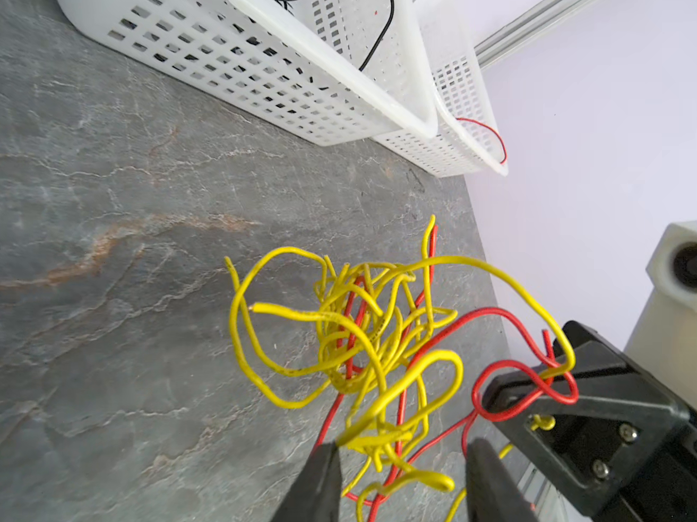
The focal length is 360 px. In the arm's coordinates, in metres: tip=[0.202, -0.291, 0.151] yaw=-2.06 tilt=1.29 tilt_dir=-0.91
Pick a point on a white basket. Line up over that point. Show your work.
White basket: at (172, 5)
Spot straight below the gripper: (137, 493)
Offset right in the image ≈ -0.085 m, ignoring height (the point only appears right of the landing spot because of the viewpoint)
Offset up in the image ≈ 0.174 m
Image right, in the arm's axes = (cos(yaw), sin(yaw)) = (cos(-2.06), sin(-2.06)) = (-0.470, -0.883)
Image up, in the arm's axes = (-sin(yaw), cos(yaw)) = (0.883, -0.470)
Move = offset right · image right + offset up · image up = -0.085 · (-0.470, -0.883) + 0.174 · (0.883, -0.470) = (0.194, -0.007) m
Goal = tip + move = (0.202, -0.291) + (0.194, -0.007) = (0.396, -0.298) m
Length of the move = √(0.194² + (-0.007)²) = 0.194 m
Lined up to begin with (within 0.02 m)? 0.194 ≥ 0.02, so no
